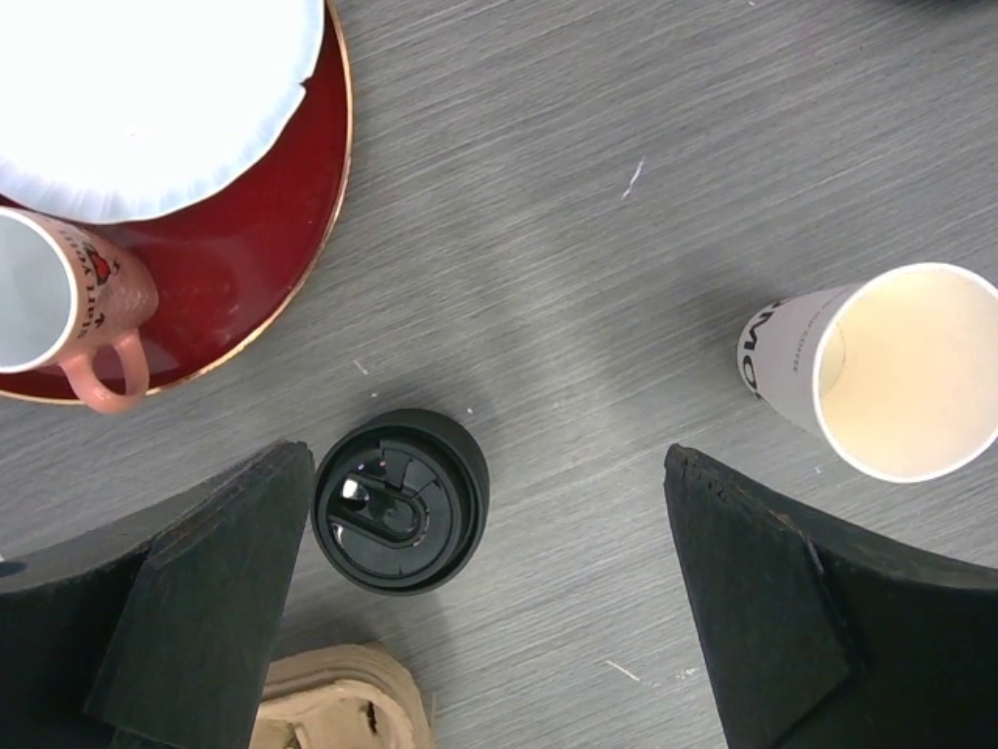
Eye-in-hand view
After rotating the photo 90 degrees clockwise, is the black lid at column 399, row 507 higher or lower than the cup at column 884, row 381? Format: JSON
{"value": "higher"}
If you were aiming the camera, would you swing it left or right to put the red plate at column 234, row 256 dead centre? Format: JSON
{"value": "left"}
Turn this photo 90° to the right: does the black lid at column 399, row 507 end up below or above the cup at column 884, row 381? Format: JSON
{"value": "above"}
Suppose you stand behind the camera facing the same way. Which shoulder, left or right, is the red plate at column 234, row 256 closer to? Format: JSON
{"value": "left"}
If this photo were rotated 180 degrees, which would then sit nearer the bottom edge, the cup at column 884, row 381 or the black lid at column 399, row 507? Format: JSON
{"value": "the cup"}
